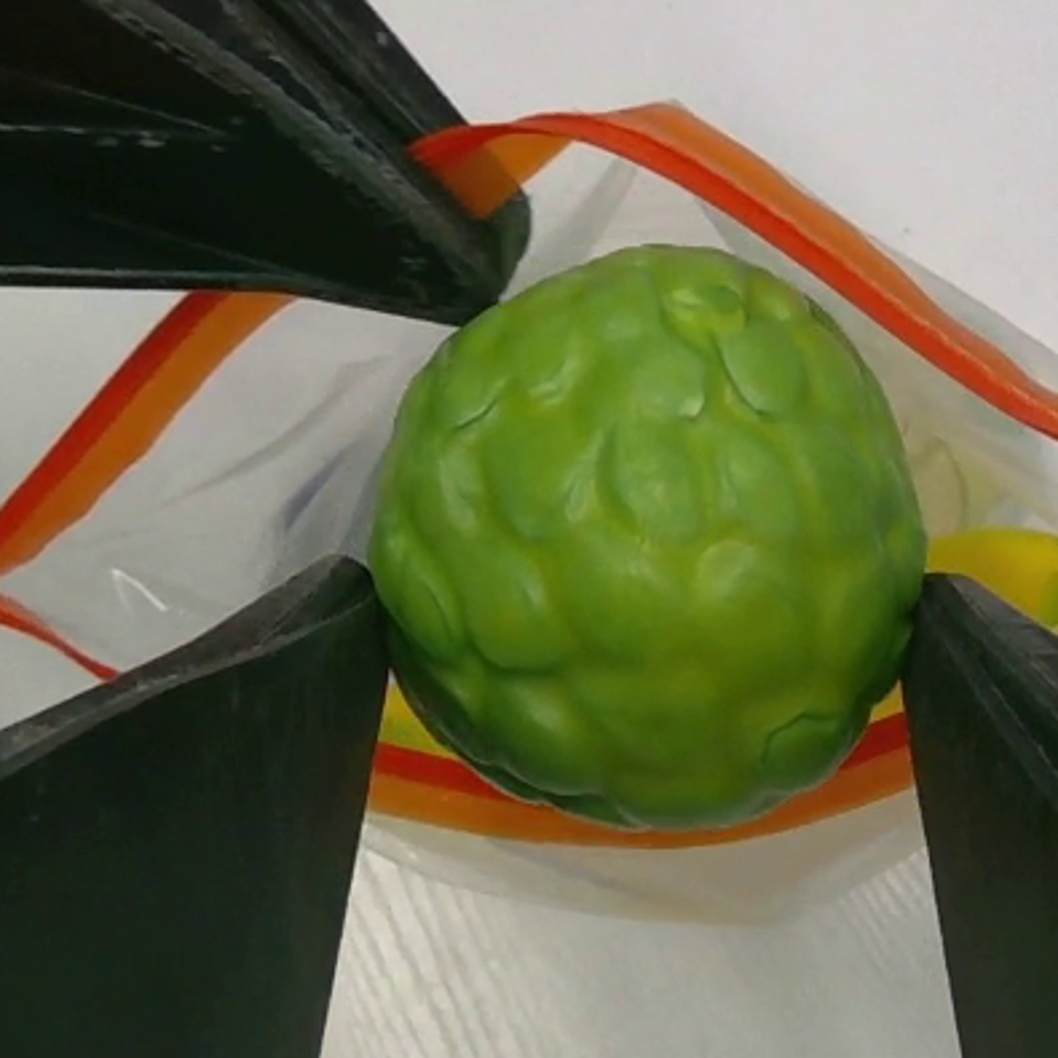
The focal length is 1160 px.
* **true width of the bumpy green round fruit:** 6 centimeters
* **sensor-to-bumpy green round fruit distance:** 12 centimeters
